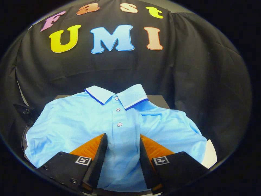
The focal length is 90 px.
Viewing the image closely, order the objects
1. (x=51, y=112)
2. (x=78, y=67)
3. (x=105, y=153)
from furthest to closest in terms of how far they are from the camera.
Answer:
(x=78, y=67)
(x=51, y=112)
(x=105, y=153)

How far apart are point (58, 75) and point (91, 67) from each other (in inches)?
13.17

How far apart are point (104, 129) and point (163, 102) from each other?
0.514 feet

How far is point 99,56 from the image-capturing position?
1.978 ft

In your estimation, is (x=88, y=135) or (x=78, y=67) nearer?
(x=88, y=135)

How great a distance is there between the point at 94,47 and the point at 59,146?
2.475 feet

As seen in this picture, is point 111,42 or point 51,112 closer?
point 51,112

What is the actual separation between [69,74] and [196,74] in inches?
42.55

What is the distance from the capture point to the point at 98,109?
16.4 cm

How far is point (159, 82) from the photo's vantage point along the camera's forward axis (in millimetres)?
828

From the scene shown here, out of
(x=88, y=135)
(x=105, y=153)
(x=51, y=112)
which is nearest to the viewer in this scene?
(x=105, y=153)

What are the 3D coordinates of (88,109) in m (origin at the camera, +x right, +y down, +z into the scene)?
(-0.088, 0.027, 0.166)

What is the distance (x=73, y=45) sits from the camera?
1.586 ft

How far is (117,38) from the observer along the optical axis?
530 millimetres

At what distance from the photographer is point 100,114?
15.4 cm

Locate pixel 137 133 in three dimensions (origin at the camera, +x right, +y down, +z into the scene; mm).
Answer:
(11, 61, 120)

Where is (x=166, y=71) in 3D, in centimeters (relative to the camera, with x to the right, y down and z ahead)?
(35.6, -29.3, 77.1)

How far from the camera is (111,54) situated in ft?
2.008

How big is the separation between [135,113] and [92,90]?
0.426ft

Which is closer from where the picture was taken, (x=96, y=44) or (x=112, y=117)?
(x=112, y=117)

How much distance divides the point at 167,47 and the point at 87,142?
905 mm

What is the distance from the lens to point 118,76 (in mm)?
729

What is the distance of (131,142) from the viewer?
0.110 metres
